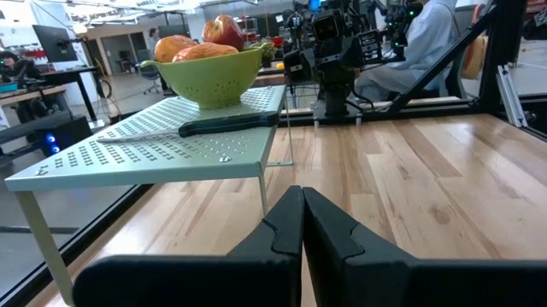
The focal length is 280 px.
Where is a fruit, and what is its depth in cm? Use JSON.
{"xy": [223, 33], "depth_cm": 40.1}
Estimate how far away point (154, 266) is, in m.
0.035
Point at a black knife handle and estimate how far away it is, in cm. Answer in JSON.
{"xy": [244, 122], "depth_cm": 28.4}
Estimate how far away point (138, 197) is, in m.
0.485
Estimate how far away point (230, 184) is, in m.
0.487
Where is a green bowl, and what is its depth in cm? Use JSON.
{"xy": [211, 80], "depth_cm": 34.8}
